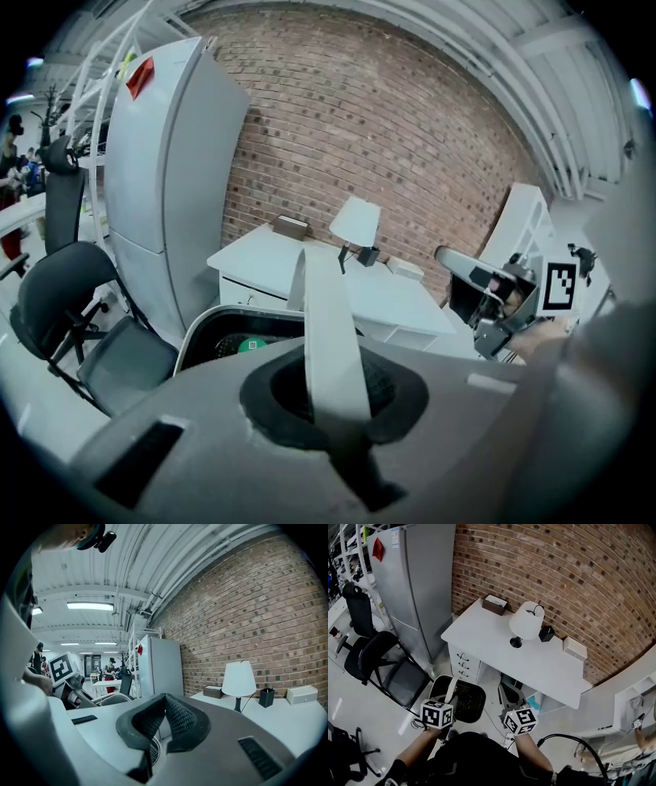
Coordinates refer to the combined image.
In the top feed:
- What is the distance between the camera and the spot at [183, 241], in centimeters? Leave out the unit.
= 62.1
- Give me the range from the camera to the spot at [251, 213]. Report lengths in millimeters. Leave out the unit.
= 1001
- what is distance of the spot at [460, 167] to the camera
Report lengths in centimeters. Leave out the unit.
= 83.7
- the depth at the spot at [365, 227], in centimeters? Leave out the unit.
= 61.5
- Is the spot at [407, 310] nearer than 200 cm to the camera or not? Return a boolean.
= True
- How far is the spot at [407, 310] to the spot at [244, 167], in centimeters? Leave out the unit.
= 128.6
